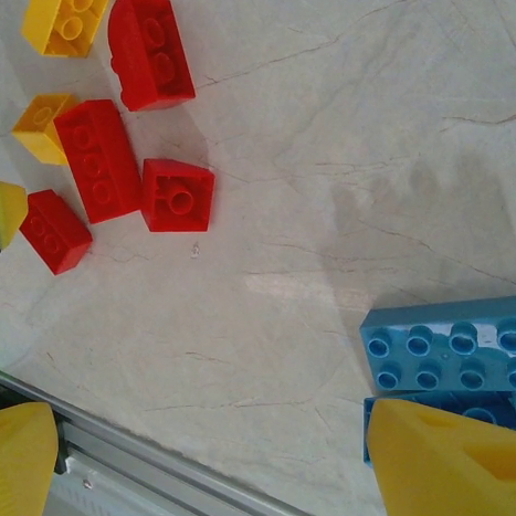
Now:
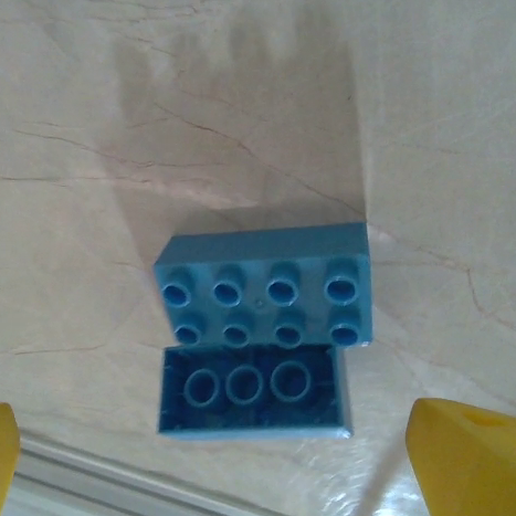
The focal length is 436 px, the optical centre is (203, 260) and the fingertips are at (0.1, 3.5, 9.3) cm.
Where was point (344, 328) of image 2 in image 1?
out of view
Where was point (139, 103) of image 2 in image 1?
[348, 221]
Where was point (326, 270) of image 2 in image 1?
[498, 328]
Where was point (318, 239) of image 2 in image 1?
[489, 306]
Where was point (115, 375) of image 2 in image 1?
[318, 427]
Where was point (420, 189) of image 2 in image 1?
out of view
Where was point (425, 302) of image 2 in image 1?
out of view
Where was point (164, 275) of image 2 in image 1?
[368, 334]
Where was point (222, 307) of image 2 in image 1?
[415, 357]
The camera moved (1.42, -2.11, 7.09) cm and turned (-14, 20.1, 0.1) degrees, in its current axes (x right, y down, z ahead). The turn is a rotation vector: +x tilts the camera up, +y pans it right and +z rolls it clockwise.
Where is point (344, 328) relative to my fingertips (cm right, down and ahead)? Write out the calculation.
Same point in image 1: out of view, so can't triangulate
Estimated depth ≈ 12.7 cm
Right of the camera = (x - centre x) * depth / focal length = (344 - 203) * 12.7 / 436 = 4.1 cm
Down from the camera = (y - centre y) * depth / focal length = (328 - 260) * 12.7 / 436 = 2.0 cm
Offset = (right, down, depth) - fingertips = (4.1, 2.0, 12.7) - (0.1, 3.5, 9.3) = (4.0, -1.5, 3.4) cm
Would closing now pinch that exact spot? no
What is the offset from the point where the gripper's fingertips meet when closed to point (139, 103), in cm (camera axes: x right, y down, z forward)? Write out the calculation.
Same point in image 1: (348, 221)
Lens distortion: small
Corrected for the turn = (348, 221) rotated by (14, -20.1, -0.1) degrees = (192, 113)
Shift in x = 192 - 139 = 53 px
Pixels from centre = 192 - 203 = -11 px
Depth = (focal length * move right - pixels from centre * move ahead) / shift = (436 * 1.42 - (-11) * 7.09) / 53 = (619.12 - (-77.99)) / 53 = 697.11 / 53 = 13.2 cm
Right of the camera = (x - centre x) * depth / focal length = (139 - 203) * 13.2 / 436 = -1.9 cm
Down from the camera = (y - centre y) * depth / focal length = (103 - 260) * 13.2 / 436 = -4.8 cm
Offset = (right, down, depth) - fingertips = (-1.9, -4.8, 13.2) - (0.1, 3.5, 9.3) = (-2.0, -8.3, 3.9) cm
Would closing now pinch that exact spot? no
